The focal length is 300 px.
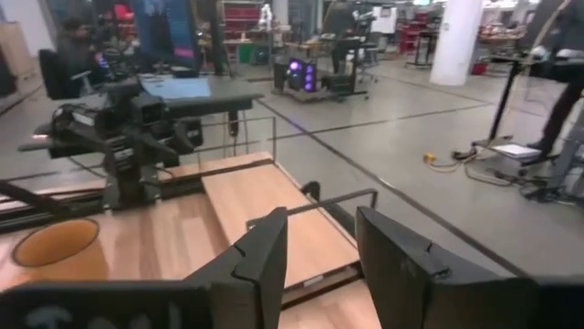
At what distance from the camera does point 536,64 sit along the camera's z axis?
245.6 centimetres

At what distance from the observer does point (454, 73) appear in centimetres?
519.3

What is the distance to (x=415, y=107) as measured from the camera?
4670 mm

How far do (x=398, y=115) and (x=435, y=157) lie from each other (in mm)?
1367

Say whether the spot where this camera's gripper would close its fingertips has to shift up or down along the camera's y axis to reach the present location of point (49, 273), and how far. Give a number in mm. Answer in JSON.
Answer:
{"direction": "down", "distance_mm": 136}

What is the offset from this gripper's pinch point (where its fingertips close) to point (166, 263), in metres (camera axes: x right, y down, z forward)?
(-0.247, 0.164, 0.442)

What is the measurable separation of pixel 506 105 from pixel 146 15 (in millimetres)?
3577

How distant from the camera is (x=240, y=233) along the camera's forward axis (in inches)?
22.15

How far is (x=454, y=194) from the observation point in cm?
248.1

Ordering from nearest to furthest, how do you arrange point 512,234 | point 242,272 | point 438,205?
point 242,272 < point 512,234 < point 438,205

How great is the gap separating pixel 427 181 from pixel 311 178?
3.432 ft

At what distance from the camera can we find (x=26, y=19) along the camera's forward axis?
451.9 cm

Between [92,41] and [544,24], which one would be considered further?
[92,41]

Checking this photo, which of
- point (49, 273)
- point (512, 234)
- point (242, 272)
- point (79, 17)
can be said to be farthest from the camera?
point (79, 17)

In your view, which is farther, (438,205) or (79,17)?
(79,17)

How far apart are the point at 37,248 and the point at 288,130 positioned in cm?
332.1

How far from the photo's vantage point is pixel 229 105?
114.3cm

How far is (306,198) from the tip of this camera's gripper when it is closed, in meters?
0.573

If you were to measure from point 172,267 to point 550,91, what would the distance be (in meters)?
5.542

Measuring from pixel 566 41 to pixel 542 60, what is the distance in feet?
0.625

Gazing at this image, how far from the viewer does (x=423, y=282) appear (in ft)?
0.198

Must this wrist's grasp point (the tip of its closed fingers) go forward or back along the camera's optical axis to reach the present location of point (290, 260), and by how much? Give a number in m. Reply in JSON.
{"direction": "forward", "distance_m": 0.391}

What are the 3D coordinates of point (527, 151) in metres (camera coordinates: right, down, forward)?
(2.325, -0.147, 2.901)

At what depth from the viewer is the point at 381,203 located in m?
2.337

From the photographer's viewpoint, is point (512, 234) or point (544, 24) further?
point (544, 24)

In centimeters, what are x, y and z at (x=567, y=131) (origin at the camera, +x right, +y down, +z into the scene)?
(274.6, -34.9, 293.7)

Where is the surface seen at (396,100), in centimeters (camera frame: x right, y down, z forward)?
(176.9, -112.5, 504.9)
